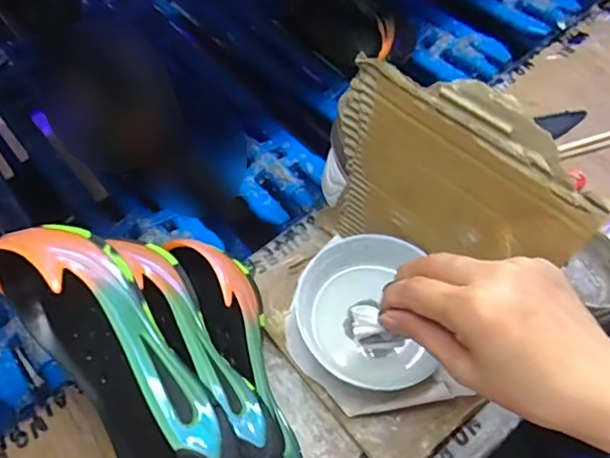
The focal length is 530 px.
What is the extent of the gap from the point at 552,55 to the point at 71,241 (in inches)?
20.99

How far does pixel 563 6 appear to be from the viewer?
69.5cm

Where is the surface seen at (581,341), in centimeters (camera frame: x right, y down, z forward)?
(13.2, 5.4, 25.9)

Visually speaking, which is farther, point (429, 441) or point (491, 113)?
point (429, 441)

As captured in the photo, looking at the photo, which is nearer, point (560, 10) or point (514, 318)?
point (514, 318)

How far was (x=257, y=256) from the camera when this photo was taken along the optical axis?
1.522ft

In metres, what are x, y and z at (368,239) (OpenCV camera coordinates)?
(0.048, 0.008, 0.402)

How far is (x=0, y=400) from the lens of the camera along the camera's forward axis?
44.0cm

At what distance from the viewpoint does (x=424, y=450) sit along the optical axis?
0.373 m

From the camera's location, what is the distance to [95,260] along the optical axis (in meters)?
0.292

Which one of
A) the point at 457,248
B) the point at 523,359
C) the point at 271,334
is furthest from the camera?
the point at 271,334

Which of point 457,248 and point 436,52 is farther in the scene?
point 436,52

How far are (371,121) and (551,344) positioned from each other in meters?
0.185

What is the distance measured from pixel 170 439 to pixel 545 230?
235 mm

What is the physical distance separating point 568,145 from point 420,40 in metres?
0.237

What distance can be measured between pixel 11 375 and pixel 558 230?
1.461 ft

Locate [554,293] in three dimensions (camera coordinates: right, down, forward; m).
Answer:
(0.123, 0.032, 0.265)

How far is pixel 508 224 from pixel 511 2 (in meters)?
0.500

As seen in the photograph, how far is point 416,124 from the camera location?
1.116 feet

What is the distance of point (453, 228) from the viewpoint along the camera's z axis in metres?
0.363

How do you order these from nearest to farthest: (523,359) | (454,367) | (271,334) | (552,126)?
(523,359), (454,367), (271,334), (552,126)

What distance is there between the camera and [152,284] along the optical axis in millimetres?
326

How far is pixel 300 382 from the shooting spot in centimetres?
40.6
